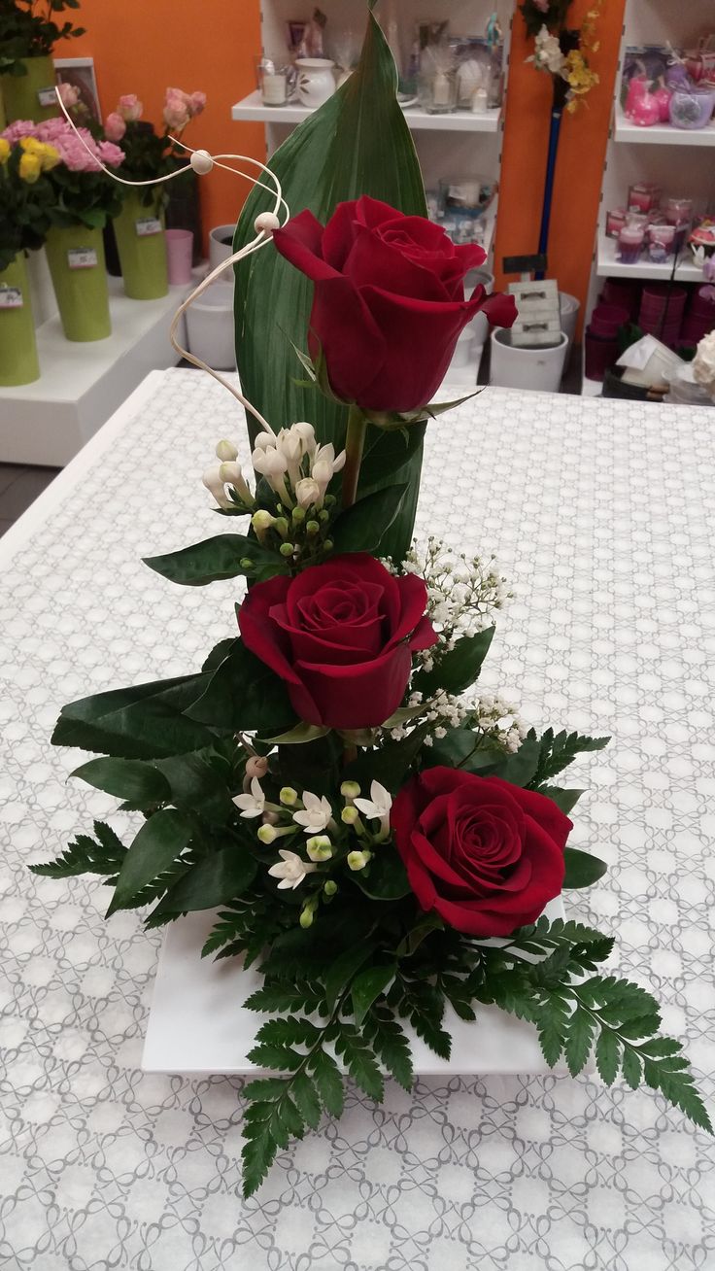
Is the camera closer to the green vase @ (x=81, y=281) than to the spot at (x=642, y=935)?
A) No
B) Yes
A)
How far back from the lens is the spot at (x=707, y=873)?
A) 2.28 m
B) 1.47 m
B)
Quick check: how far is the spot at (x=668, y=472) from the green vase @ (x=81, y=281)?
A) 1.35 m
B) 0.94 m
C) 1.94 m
A)
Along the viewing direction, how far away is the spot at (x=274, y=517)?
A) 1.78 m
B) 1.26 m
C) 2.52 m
B)
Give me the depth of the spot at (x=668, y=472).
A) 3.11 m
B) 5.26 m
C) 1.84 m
C)
